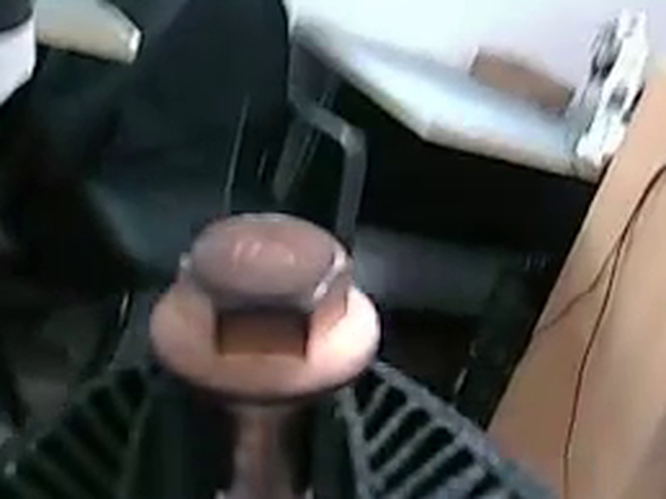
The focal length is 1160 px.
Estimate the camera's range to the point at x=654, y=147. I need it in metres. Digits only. 1.841
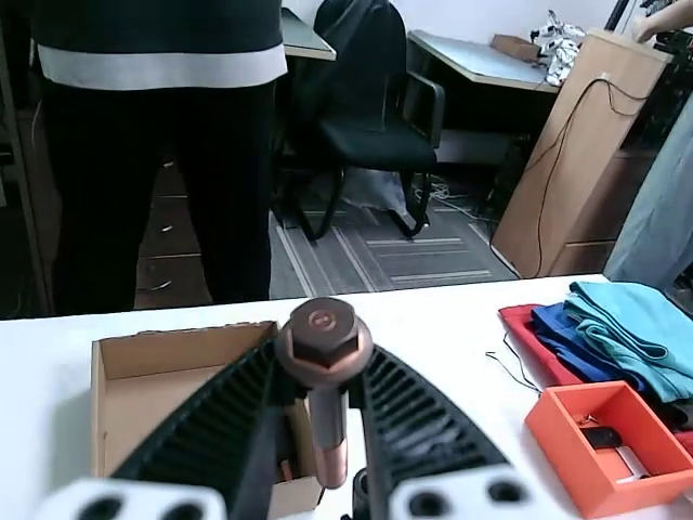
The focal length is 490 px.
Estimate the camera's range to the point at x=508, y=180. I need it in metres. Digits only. 2.122
